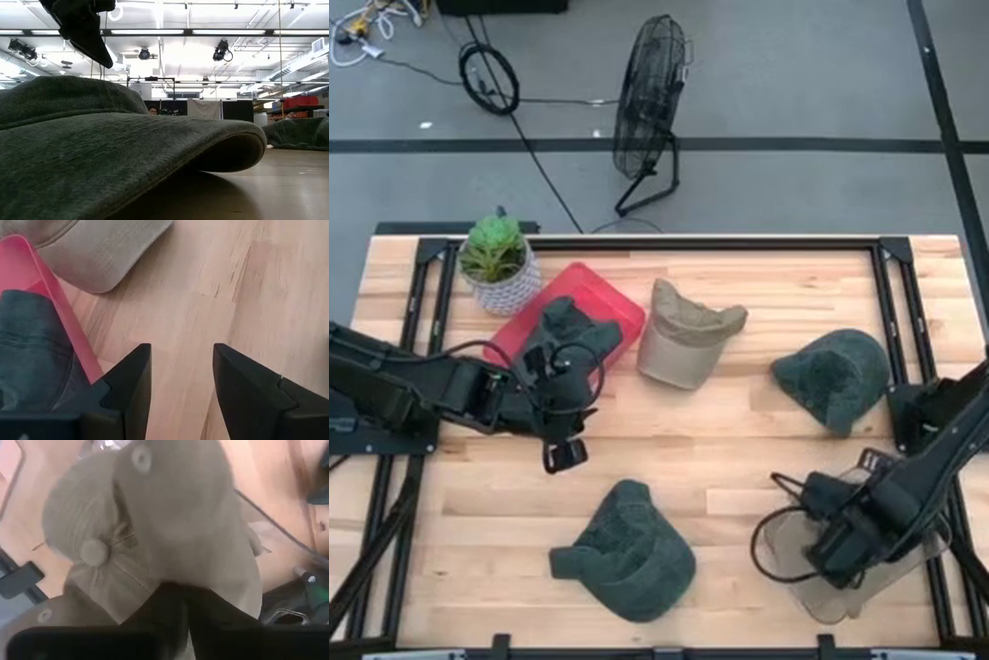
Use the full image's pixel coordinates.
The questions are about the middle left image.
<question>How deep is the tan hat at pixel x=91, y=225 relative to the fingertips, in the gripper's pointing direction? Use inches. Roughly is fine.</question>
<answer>~8 in.</answer>
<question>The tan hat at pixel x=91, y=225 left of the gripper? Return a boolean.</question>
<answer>True</answer>
